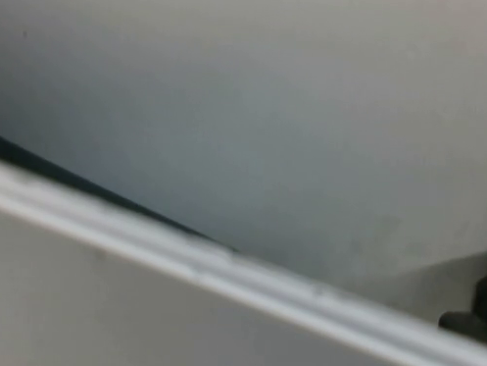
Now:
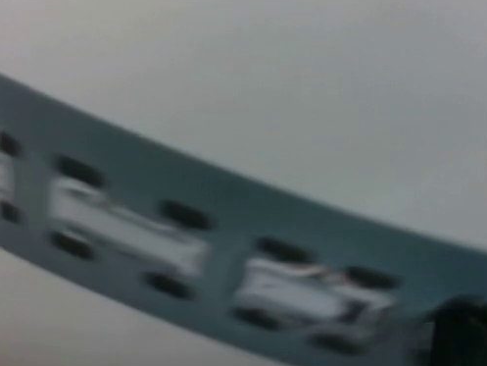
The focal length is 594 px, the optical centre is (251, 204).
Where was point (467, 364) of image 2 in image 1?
on the gripper
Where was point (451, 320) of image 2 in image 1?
on the gripper
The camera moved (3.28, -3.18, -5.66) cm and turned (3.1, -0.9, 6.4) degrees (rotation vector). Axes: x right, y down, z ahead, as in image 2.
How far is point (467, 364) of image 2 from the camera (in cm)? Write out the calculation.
Match in image 1: it moves with the camera, so can't triangulate
Estimated depth ≈ 9.3 cm
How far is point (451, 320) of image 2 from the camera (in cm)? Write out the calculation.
Match in image 1: it moves with the camera, so can't triangulate
Estimated depth ≈ 10.9 cm
